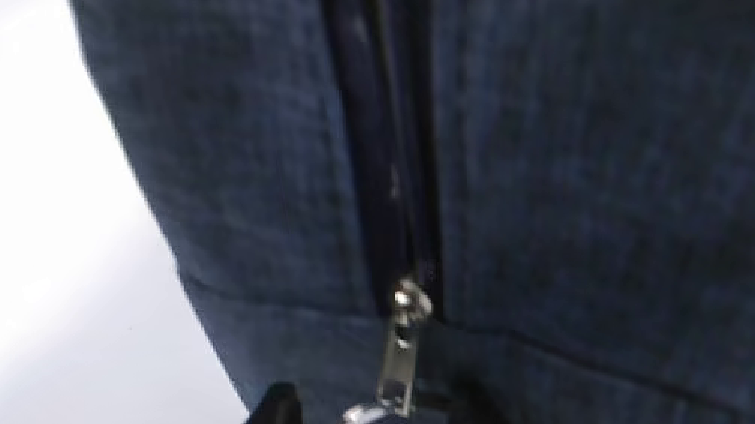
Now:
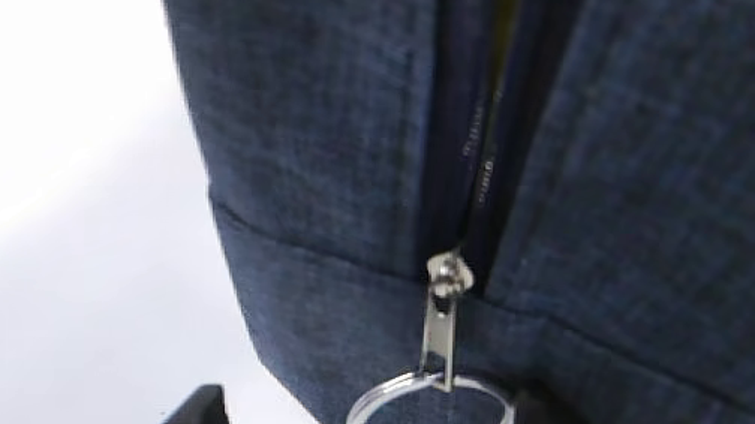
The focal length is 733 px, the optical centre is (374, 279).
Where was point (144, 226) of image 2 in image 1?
[154, 330]
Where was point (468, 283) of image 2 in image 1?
[428, 309]
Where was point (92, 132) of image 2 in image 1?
[100, 250]
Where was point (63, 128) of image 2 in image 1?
[74, 250]
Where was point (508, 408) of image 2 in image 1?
moved
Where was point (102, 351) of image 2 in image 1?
out of view
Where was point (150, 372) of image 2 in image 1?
out of view
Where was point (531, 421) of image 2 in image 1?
on the gripper
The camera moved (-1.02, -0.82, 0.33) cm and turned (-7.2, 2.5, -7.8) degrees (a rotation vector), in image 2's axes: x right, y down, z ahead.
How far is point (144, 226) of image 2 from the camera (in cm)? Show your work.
Match in image 1: (154, 330)
Lens distortion: small
Corrected for the turn = (154, 330) rotated by (7.2, -2.5, 7.8) degrees = (120, 205)
Disparity in x = 120 − 144 = -24 px
Pixels from centre = 120 − 374 = -254 px
Depth = (focal length × move right − pixels from centre × move ahead) / disparity = (733 × (-1.02) − (-254) × 0.33) / (-24) = (-747.66 − (-83.82)) / (-24) = -663.84 / (-24) = 27.7 cm
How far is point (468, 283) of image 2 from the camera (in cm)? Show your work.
Match in image 1: (428, 309)
Lens distortion: small
Corrected for the turn = (428, 309) rotated by (7.2, -2.5, 7.8) degrees = (398, 222)
Disparity in x = 398 − 468 = -70 px
Pixels from centre = 398 − 374 = 24 px
Depth = (focal length × move right − pixels from centre × move ahead) / disparity = (733 × (-1.02) − 24 × 0.33) / (-70) = (-747.66 − 7.92) / (-70) = -755.58 / (-70) = 10.8 cm
